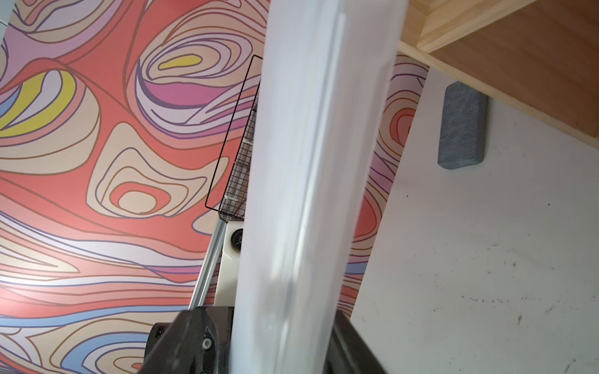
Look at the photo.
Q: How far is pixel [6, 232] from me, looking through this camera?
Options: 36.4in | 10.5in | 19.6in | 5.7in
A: 19.6in
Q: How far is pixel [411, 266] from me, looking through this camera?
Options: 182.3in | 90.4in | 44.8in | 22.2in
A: 22.2in
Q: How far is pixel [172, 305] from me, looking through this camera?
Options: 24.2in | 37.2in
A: 24.2in
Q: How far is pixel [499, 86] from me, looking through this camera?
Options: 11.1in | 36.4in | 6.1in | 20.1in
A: 11.1in
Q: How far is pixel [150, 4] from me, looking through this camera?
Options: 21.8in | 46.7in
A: 21.8in
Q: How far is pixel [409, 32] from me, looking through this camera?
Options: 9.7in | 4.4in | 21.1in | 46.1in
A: 9.7in
